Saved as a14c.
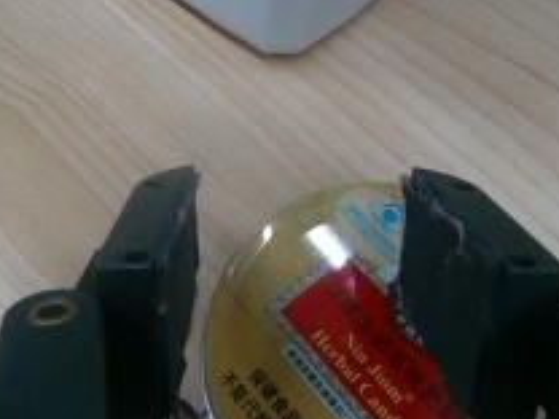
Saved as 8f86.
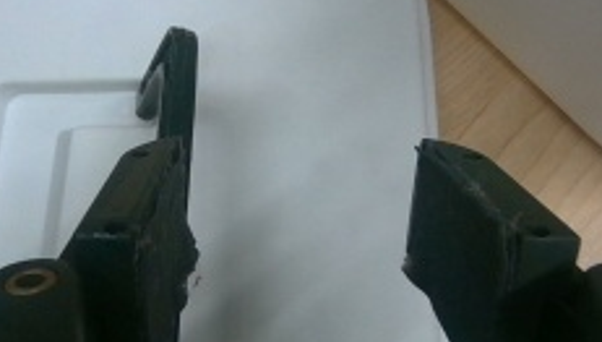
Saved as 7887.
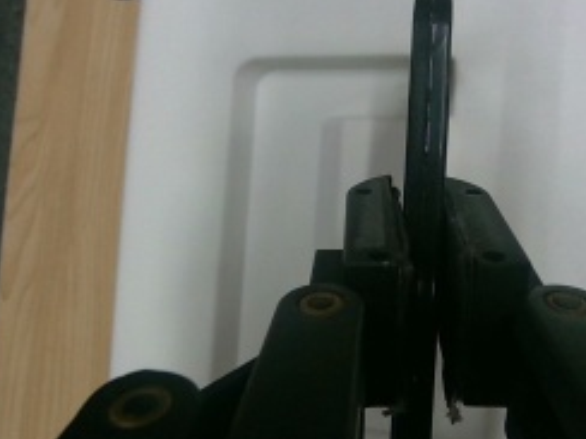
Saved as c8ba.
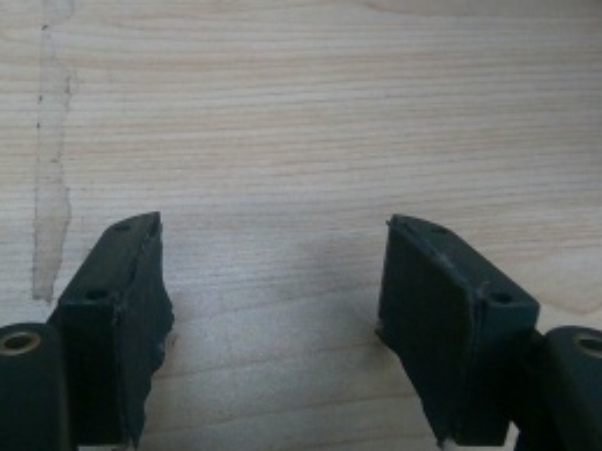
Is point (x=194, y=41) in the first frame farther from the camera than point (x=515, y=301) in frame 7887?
Yes.
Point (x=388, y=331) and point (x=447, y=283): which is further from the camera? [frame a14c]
Point (x=388, y=331).
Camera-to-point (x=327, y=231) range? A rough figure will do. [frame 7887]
Roughly 6 inches.
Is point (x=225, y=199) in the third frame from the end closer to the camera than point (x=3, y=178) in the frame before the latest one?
Yes.
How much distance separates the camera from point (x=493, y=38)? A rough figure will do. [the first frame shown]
Roughly 7 inches.
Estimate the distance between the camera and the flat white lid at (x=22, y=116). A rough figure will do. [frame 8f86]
Roughly 7 inches.
